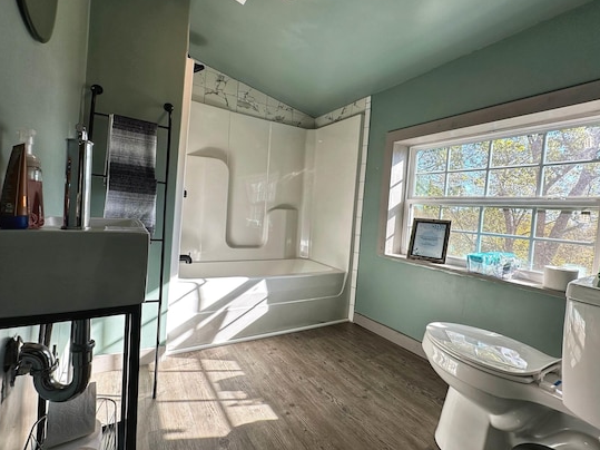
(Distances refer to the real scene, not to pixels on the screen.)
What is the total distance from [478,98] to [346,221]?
154 centimetres

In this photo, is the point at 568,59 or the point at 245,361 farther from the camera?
the point at 245,361

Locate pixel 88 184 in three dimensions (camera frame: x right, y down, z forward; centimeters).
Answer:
(-53, -10, 77)

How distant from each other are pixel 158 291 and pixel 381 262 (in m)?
1.82

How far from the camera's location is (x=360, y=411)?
5.66ft

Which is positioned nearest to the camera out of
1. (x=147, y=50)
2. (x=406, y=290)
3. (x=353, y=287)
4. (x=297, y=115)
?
(x=147, y=50)

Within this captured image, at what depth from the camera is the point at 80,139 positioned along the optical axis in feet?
2.59

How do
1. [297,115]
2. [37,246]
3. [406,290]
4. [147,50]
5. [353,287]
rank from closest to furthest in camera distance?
[37,246] → [147,50] → [406,290] → [353,287] → [297,115]

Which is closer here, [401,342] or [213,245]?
[401,342]

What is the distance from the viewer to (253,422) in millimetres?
1593

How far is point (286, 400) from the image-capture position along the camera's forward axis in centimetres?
179

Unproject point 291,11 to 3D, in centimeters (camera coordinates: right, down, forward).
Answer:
(-6, -146, 206)

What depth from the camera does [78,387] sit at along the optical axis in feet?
2.73

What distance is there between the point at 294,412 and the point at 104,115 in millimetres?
2036

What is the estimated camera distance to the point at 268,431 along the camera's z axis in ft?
5.04

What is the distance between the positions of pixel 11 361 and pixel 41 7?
1.02 m

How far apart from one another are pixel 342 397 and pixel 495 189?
1.69 metres

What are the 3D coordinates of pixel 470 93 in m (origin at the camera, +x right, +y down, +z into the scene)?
(1.16, -0.90, 2.07)

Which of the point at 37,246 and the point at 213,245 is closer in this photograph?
the point at 37,246

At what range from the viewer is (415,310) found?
2.44 meters

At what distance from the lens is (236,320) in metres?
2.49

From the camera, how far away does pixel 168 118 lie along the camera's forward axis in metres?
2.04

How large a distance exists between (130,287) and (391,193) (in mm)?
2328
